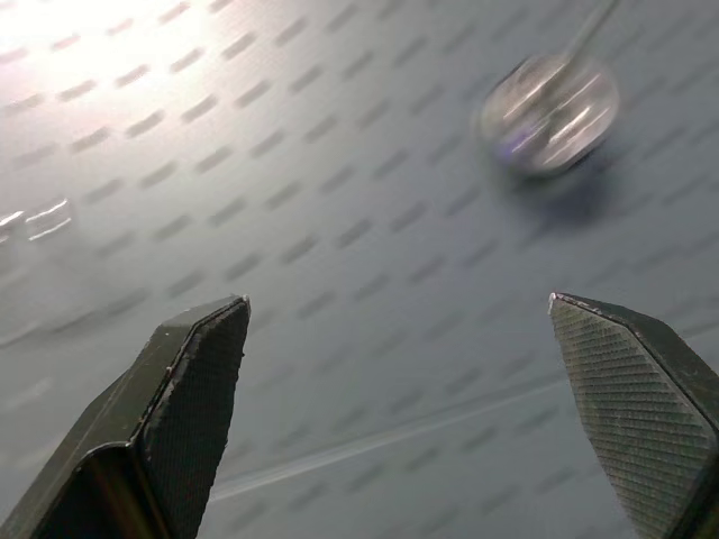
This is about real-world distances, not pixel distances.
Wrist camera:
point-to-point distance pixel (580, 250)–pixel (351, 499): 0.140 m
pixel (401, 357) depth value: 0.181 m
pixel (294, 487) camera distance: 0.173 m
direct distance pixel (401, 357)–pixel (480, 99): 0.119 m
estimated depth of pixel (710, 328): 0.182 m
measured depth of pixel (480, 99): 0.195 m
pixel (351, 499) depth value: 0.173 m
